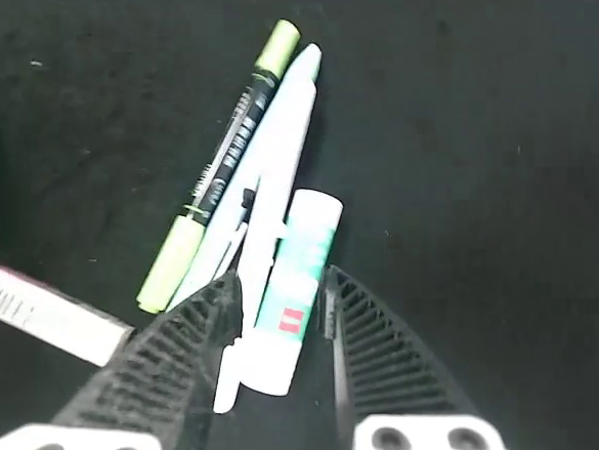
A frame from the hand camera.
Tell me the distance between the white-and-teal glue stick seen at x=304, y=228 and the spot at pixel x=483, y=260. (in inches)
3.2in

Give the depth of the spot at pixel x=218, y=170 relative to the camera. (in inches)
7.6in

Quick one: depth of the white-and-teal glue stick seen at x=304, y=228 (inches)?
7.2in

